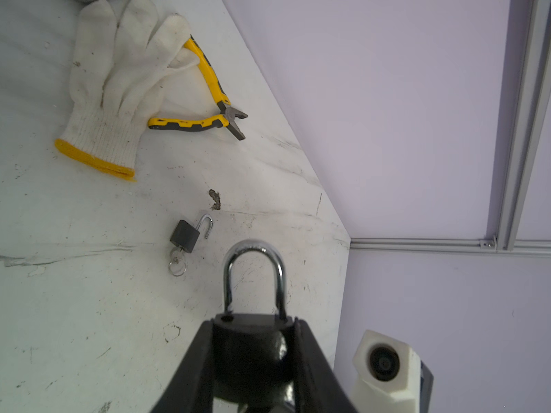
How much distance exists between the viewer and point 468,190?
0.588 meters

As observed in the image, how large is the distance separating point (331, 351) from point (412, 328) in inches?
9.29

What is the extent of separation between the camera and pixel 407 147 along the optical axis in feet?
1.762

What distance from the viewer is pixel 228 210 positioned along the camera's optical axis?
360 mm

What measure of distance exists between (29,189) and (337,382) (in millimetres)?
250

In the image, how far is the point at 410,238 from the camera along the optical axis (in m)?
0.801

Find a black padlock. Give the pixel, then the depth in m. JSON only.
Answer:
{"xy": [252, 343], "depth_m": 0.082}

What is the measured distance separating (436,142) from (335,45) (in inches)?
11.14

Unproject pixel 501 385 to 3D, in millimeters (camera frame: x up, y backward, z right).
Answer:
(-368, -565, 494)

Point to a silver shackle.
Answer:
(254, 272)

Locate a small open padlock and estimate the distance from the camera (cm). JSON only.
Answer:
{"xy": [185, 236], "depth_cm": 28.1}

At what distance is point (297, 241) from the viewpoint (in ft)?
1.770

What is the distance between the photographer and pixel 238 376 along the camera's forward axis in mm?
82

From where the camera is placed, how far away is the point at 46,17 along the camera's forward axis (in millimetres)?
187

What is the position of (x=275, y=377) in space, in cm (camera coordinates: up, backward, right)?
(-5.7, -8.4, 0.0)

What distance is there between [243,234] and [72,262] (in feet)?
0.760

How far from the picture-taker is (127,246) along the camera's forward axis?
234 millimetres

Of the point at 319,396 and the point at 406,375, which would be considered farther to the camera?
the point at 406,375

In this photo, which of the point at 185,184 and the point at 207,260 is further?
the point at 207,260
